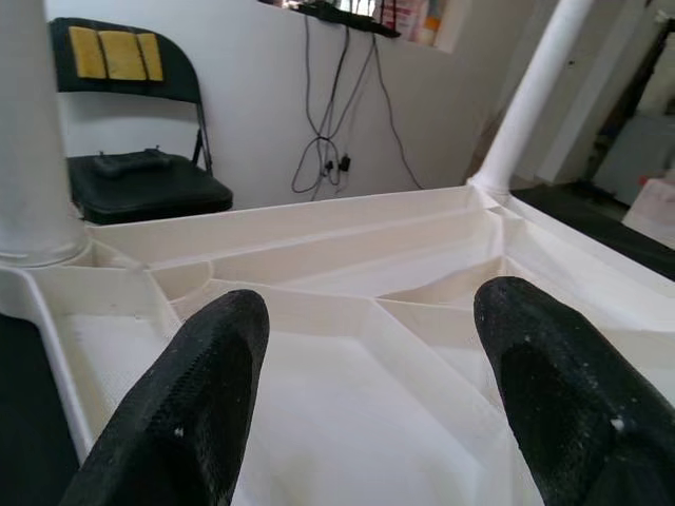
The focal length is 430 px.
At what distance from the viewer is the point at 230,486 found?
0.242 ft

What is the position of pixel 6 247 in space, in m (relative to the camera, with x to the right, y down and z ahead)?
(-0.188, -0.001, 0.242)

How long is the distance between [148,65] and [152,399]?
1.237 metres

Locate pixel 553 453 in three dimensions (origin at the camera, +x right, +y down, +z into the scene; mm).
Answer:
(34, 33, 69)

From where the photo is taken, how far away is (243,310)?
88 mm

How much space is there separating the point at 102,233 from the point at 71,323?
6.2cm

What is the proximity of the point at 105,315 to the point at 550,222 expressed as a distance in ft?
1.291

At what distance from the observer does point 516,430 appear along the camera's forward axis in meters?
0.080

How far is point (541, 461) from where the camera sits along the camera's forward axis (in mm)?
72

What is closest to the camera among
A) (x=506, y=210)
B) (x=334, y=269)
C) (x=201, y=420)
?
(x=201, y=420)

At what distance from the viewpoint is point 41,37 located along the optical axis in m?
0.232

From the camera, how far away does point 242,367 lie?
8.1cm

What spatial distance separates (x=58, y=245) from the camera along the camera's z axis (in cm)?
25.2

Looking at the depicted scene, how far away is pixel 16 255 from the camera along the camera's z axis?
0.243 m

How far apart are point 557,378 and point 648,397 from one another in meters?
0.012

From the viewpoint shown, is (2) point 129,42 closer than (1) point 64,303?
No

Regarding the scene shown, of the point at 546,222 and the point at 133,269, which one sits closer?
the point at 133,269

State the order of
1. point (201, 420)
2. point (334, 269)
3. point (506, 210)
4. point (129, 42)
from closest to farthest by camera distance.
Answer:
point (201, 420), point (334, 269), point (506, 210), point (129, 42)

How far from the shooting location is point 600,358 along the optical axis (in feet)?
0.216

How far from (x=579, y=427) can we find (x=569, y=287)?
366 millimetres

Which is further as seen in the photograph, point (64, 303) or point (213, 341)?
point (64, 303)

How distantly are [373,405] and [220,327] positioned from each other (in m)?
0.147

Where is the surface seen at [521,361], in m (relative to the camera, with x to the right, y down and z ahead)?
(0.033, 0.020, 0.078)
